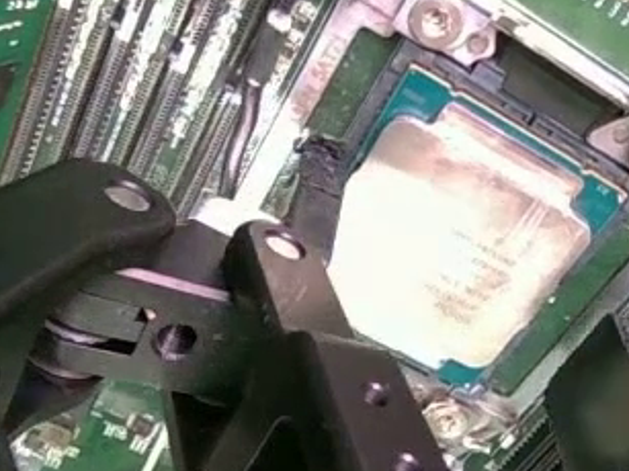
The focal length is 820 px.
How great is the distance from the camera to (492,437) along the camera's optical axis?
0.569 ft

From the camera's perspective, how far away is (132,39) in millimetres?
144

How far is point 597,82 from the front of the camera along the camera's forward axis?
0.133 meters

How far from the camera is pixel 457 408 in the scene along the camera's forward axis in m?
0.168

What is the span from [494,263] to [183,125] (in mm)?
61

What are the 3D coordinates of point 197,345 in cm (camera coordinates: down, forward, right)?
(1.4, 10.7, -1.5)

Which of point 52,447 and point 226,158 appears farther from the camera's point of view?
point 52,447

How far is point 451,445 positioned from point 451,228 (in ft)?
0.181

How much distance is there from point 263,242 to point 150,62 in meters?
0.050

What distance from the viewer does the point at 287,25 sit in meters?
0.140

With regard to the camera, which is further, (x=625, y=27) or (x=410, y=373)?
(x=410, y=373)

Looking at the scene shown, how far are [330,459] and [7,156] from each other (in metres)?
0.103

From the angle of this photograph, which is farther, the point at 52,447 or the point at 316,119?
the point at 52,447

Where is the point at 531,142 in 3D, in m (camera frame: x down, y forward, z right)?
(-0.016, 0.140, 0.038)

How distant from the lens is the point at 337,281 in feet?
0.509

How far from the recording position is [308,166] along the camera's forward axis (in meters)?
0.143

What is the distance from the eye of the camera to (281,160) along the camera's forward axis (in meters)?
0.151

